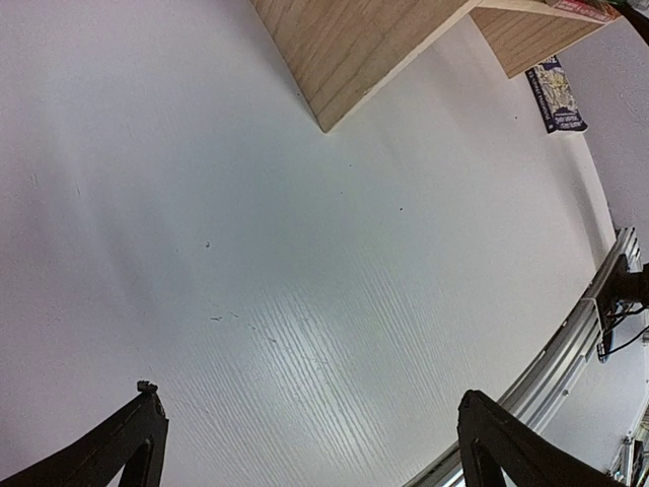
Assess if the spot at pixel x=414, y=106 is at a larger distance from the camera than the spot at pixel x=131, y=343. -> yep
Is the spot at pixel x=368, y=189 further back in the scene than the spot at pixel x=474, y=151? -> nope
Work out how far the spot at pixel x=520, y=418 is from the camera's viewpoint. Tell me briefly. -> 38.1 centimetres, roughly.
Check whether the distance from the camera to the spot at pixel x=393, y=79 exceeds 20 centimetres. -> yep
How much distance separates the camera from the spot at pixel x=367, y=39? Tell me briefly. -> Looks like 22.4 centimetres.
